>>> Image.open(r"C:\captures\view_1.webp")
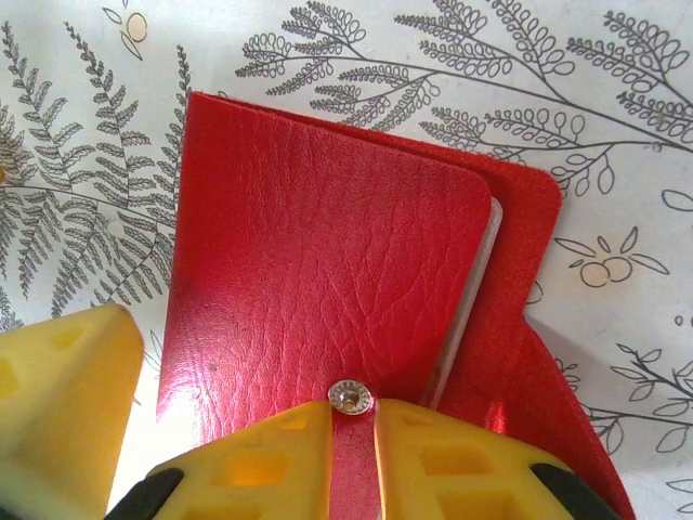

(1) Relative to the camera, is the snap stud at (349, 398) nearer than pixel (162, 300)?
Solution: Yes.
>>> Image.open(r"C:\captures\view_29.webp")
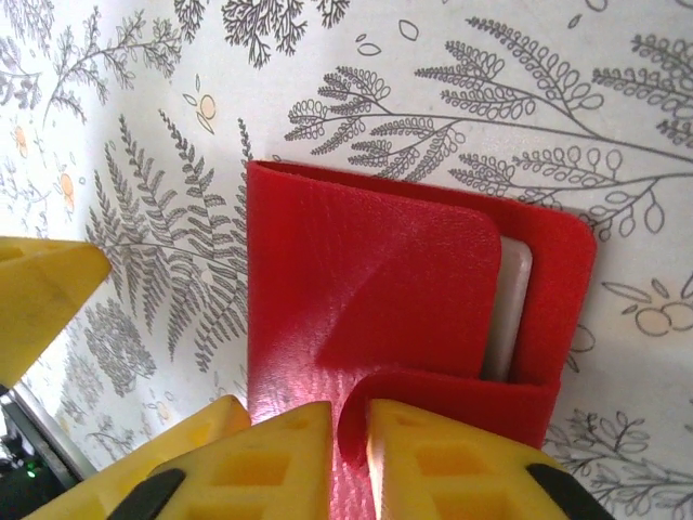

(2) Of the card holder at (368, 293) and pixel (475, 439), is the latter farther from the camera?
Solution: No.
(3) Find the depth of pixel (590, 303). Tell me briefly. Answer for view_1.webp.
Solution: About 8.3 cm from the camera.
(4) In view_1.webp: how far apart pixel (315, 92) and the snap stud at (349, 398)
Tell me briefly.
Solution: Around 7.0 cm, point to point.
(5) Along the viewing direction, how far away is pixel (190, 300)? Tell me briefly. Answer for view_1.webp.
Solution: Roughly 11.1 cm from the viewpoint.
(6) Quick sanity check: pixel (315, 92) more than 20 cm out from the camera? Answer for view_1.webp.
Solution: No.
